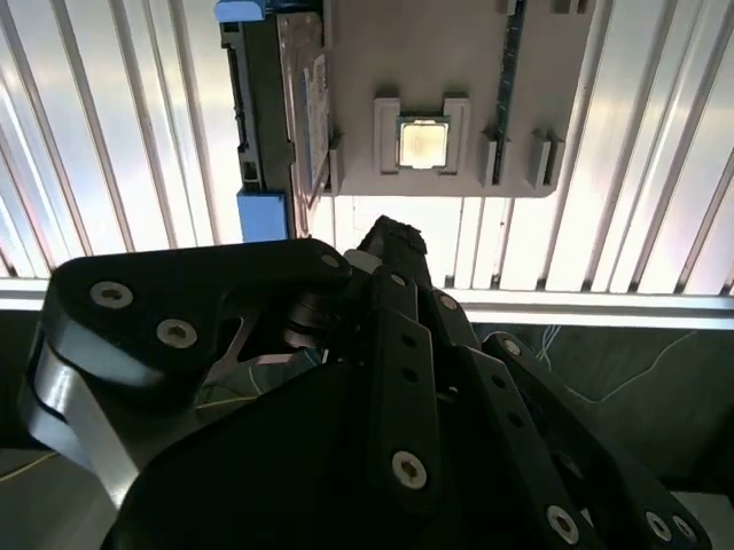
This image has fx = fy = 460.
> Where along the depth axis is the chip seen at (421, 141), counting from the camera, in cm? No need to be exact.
I'd estimate 32 cm.
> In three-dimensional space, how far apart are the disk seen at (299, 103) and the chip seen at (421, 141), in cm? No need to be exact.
That's roughly 14 cm.
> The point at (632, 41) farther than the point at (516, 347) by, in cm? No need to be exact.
Estimated 17 cm.
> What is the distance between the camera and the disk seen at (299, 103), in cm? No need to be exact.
About 20 cm.
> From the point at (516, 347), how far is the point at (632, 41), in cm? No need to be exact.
It's about 28 cm.
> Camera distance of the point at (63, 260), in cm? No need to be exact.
Estimated at 41 cm.
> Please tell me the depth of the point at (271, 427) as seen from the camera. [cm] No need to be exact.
Somewhere near 7 cm.
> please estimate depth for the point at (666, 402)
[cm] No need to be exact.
Approximately 154 cm.
